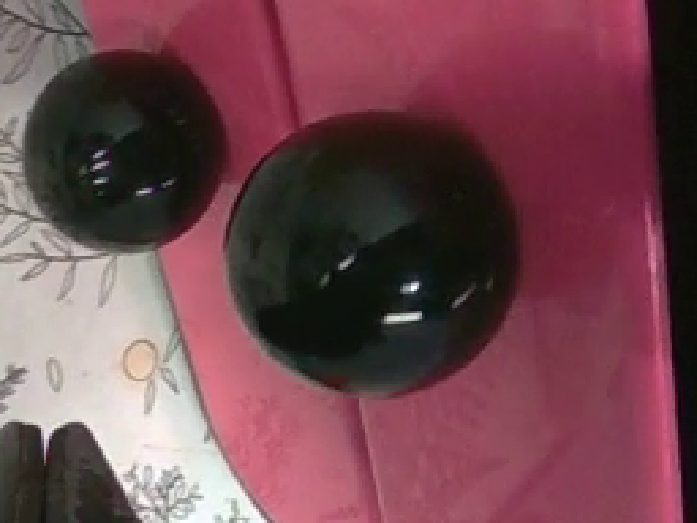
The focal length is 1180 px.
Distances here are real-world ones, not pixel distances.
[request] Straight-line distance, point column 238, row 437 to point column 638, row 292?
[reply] 0.116m
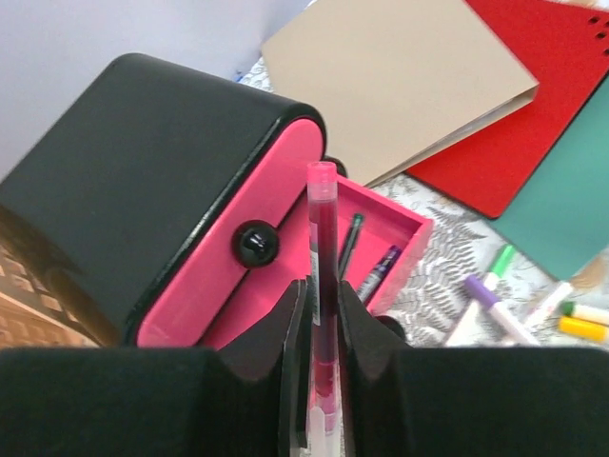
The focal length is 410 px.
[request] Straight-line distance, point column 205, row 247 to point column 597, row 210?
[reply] 0.319m
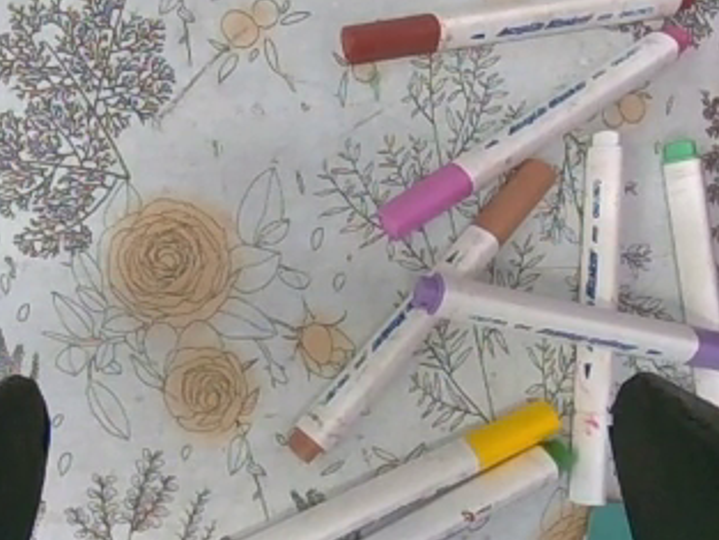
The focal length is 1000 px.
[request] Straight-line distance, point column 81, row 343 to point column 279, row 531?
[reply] 0.084m
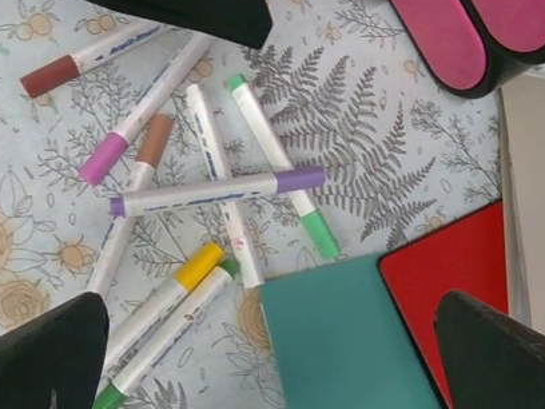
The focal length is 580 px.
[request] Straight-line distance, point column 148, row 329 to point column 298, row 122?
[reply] 0.154m
